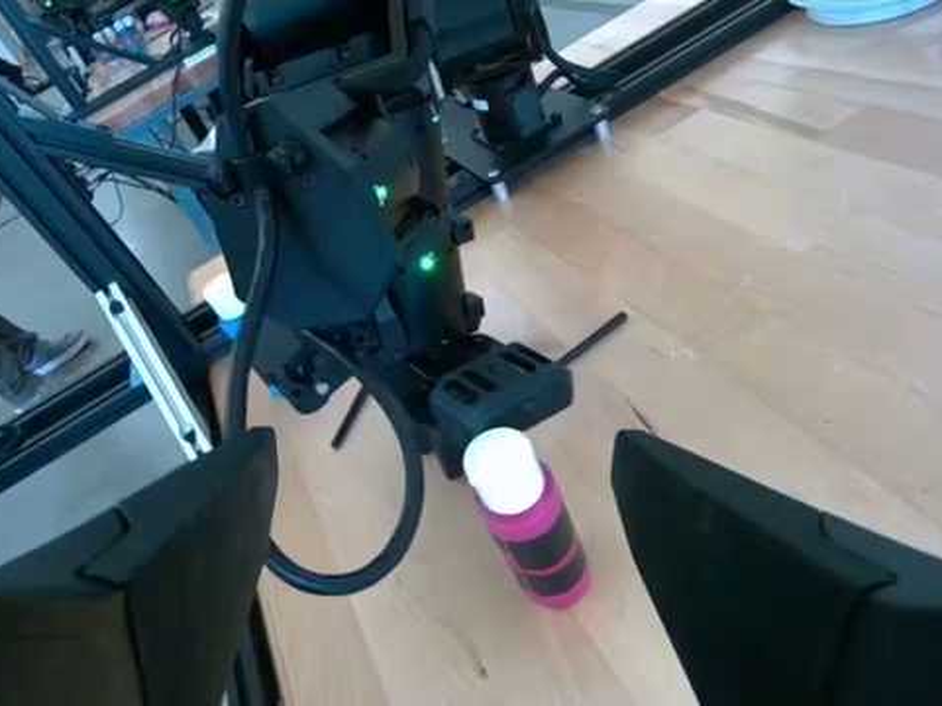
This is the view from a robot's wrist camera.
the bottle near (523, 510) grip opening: 1.2 in
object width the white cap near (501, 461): 1.0 in
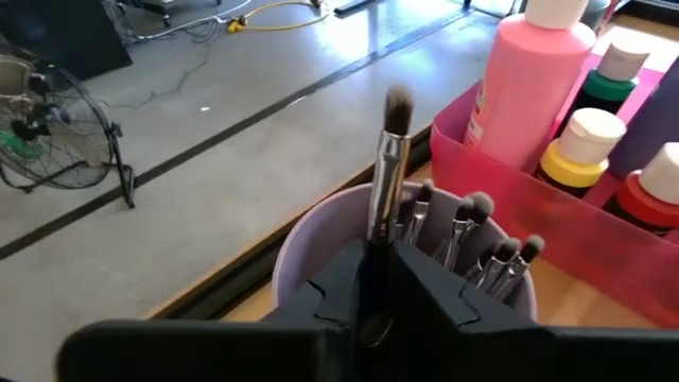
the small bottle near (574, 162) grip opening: 1.3 in
